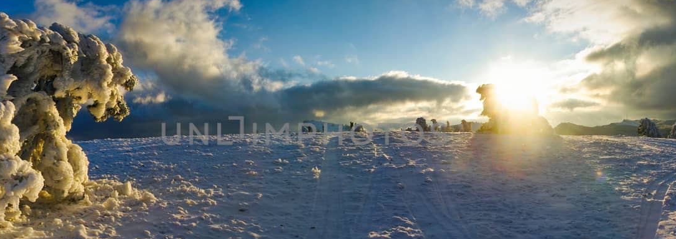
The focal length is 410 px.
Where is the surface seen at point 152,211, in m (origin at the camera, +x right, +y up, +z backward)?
(-5.18, -2.56, -10.99)

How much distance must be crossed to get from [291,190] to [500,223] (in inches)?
262

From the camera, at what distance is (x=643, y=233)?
11.0m

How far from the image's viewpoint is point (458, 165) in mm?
18113

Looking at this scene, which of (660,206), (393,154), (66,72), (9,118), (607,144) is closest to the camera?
(9,118)

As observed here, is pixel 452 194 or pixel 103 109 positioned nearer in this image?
pixel 103 109

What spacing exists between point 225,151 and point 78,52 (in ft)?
31.3

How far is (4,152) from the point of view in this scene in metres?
8.17

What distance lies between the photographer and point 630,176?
1701cm

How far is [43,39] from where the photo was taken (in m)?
9.99

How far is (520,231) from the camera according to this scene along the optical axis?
11196 millimetres

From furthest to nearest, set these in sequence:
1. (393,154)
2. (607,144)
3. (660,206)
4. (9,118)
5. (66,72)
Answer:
(607,144) > (393,154) > (660,206) > (66,72) > (9,118)

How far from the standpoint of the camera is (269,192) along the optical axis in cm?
1393

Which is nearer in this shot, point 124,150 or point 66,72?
point 66,72

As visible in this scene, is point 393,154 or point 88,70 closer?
point 88,70

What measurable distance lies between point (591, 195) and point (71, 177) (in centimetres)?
1614

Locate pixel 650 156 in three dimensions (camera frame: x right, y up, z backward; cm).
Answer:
(1447, -177, -2054)

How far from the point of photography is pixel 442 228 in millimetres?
11345

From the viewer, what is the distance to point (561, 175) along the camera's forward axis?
17.1m

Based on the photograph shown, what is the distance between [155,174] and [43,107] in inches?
224

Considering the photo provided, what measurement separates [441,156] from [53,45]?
1592 centimetres

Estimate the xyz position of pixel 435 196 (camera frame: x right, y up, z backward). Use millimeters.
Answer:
(3228, -2605, -14141)

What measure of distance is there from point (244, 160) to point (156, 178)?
4.26 m
